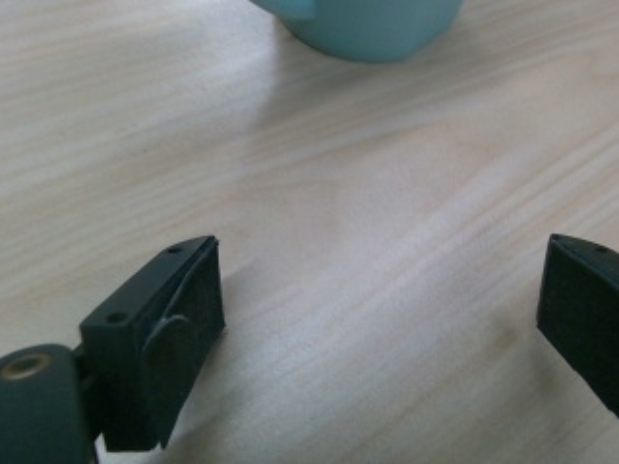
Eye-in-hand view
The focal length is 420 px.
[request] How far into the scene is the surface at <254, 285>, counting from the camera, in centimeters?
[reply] 11.1 cm.
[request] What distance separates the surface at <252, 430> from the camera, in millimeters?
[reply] 95 mm.
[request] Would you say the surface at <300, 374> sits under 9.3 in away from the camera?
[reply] Yes.
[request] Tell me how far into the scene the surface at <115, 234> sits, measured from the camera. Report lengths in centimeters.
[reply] 11.7 cm.
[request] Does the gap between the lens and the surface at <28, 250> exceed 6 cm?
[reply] Yes.
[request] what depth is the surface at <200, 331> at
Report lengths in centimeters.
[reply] 8.1 cm.
